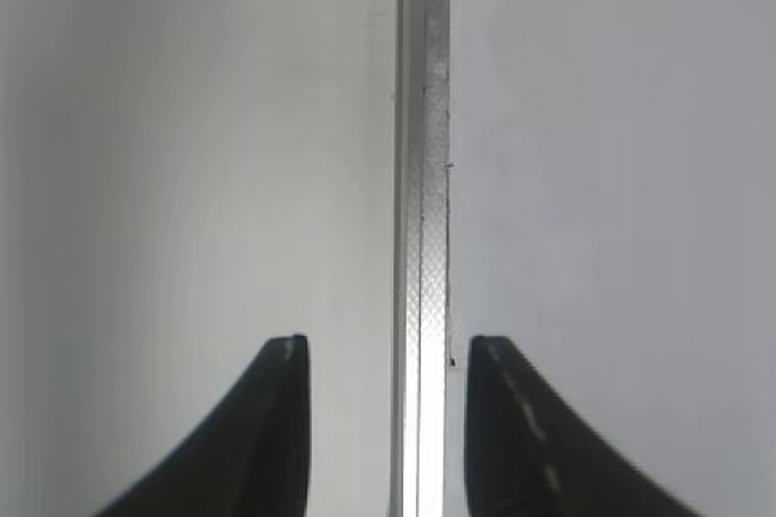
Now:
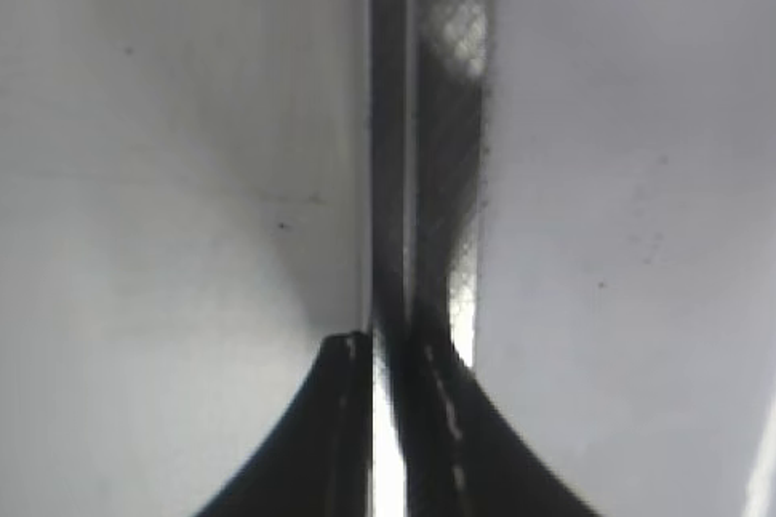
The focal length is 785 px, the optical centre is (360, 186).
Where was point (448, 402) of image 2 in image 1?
on the gripper
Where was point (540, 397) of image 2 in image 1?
[476, 108]
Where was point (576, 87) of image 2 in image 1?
out of view
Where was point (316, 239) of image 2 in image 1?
[387, 26]
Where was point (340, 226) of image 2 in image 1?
[396, 21]
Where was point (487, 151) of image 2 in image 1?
out of view
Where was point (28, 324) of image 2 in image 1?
[270, 55]
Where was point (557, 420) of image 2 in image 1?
[484, 121]
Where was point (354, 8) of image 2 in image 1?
out of view
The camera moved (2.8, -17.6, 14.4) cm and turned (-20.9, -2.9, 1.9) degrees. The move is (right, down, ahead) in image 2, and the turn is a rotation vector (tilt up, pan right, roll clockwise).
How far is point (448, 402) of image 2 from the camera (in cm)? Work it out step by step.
In image 1: it moves with the camera, so can't triangulate
Estimated depth ≈ 9.4 cm
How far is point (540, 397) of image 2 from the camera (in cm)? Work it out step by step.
In image 1: (476, 108)
Lens distortion: small
Without the rotation = (476, 108) rotated by (20.9, 2.9, -1.9) degrees = (525, -214)
Disparity in y = -214 - 397 = -611 px
Pixels from centre = -214 - 186 = -400 px
Depth = (focal length · move down - pixels from centre · move ahead) / disparity = (785 · (-17.6) - (-400) · 14.4) / (-611) = (-13816 - (-5760)) / (-611) = -8056 / (-611) = 13.2 cm
